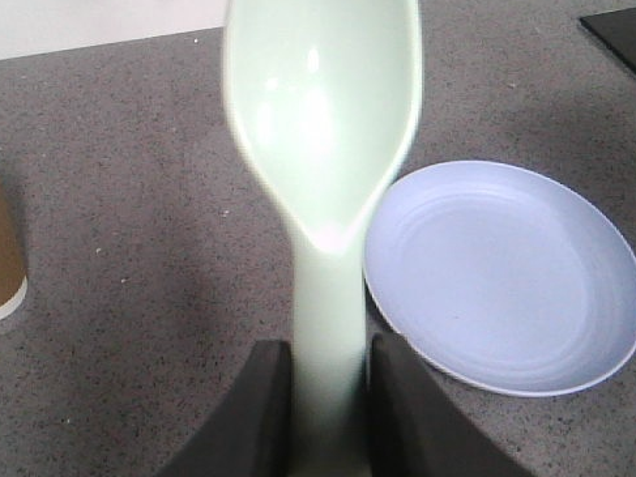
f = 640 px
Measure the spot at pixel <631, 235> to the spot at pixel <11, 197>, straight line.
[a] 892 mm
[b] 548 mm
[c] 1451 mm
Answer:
[b]
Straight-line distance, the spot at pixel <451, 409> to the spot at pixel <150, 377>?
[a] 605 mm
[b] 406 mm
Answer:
[b]
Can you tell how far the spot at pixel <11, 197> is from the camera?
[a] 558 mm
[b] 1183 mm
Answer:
[a]
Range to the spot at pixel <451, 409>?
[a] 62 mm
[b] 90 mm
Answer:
[b]
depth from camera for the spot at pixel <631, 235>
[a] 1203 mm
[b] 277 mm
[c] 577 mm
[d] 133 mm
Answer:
[c]
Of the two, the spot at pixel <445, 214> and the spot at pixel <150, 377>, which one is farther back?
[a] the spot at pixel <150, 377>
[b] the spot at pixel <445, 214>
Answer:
[b]
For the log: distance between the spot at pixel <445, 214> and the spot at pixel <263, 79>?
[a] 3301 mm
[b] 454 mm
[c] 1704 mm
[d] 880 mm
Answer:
[b]
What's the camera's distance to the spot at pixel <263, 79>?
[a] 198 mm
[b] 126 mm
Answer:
[b]
